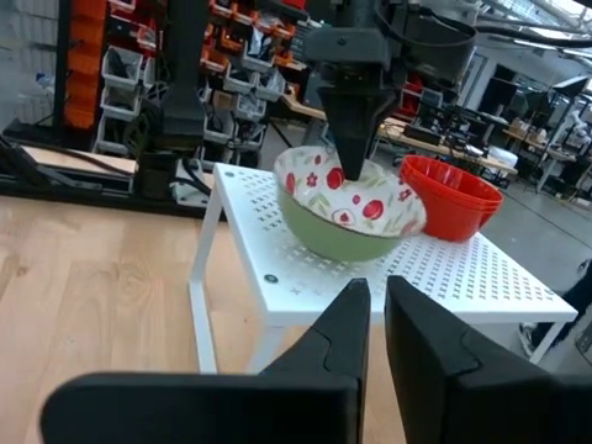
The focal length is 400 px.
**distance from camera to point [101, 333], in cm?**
38.4 centimetres

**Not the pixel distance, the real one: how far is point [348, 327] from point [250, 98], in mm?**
2229 millimetres

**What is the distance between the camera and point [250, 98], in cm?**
217.8 centimetres

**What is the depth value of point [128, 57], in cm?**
250.9 centimetres

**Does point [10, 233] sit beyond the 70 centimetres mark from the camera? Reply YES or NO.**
NO

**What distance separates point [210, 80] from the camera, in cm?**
214.1 centimetres

